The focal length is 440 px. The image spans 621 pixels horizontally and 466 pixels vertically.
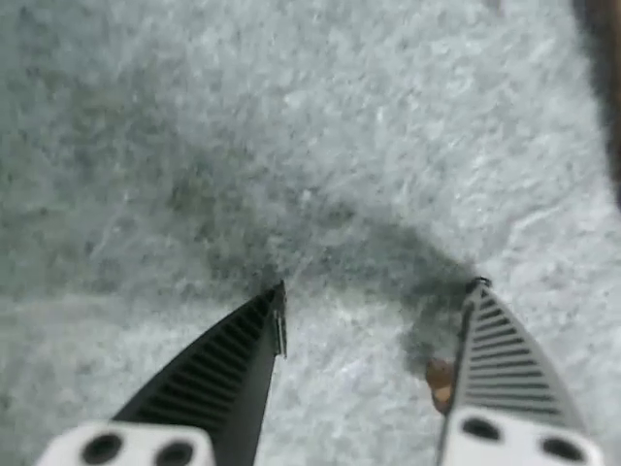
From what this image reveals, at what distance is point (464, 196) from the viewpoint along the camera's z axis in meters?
0.12

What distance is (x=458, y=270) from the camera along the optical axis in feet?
0.40

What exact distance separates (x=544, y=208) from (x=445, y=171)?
0.03m

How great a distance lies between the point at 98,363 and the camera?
4.98 inches

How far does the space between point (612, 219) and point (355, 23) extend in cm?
8.6

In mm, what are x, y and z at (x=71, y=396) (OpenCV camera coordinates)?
(-70, 48, 129)

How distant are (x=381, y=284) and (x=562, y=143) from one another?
0.06m

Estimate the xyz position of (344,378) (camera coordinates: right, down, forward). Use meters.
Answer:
(0.010, 0.042, 0.128)

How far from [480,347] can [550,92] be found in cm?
6.7

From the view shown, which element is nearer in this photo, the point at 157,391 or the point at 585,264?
the point at 157,391

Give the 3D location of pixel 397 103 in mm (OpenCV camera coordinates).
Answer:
(22, -33, 112)

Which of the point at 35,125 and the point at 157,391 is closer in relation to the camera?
the point at 157,391

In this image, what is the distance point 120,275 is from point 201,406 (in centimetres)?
5.2

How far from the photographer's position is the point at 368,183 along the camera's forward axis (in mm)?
116

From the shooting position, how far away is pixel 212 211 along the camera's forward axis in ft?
0.39

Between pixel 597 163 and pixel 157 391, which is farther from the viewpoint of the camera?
pixel 597 163

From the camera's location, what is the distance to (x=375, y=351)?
126 millimetres

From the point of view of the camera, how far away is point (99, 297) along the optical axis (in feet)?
0.40

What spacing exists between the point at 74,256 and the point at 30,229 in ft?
0.04

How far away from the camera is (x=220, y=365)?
0.315 ft

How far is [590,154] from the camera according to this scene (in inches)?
4.54
